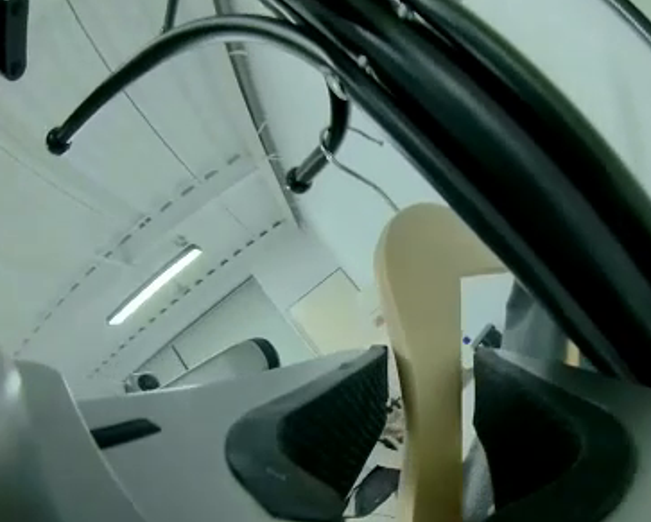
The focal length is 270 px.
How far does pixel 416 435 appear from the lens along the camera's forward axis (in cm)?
10.4

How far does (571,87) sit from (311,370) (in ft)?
1.259

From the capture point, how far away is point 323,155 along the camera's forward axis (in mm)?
162

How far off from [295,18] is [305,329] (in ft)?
12.725

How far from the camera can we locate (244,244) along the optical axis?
393.4 cm

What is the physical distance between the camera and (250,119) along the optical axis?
1.785 metres

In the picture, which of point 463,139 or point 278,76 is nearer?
point 463,139

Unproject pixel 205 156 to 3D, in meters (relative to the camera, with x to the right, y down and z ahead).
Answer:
(-0.996, -0.781, 2.136)

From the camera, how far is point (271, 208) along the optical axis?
3.510 meters

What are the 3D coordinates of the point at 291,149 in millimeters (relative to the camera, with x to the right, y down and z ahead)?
(-271, -771, 1888)

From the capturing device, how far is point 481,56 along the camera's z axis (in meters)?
0.054

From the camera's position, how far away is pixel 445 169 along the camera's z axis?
0.070 m

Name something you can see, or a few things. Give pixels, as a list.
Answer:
- pale wooden hanger (424, 365)

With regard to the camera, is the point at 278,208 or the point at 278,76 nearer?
the point at 278,76

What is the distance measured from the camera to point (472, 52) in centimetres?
5.5

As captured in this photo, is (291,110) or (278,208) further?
(278,208)

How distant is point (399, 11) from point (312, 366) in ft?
0.404

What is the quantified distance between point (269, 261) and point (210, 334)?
4.822ft
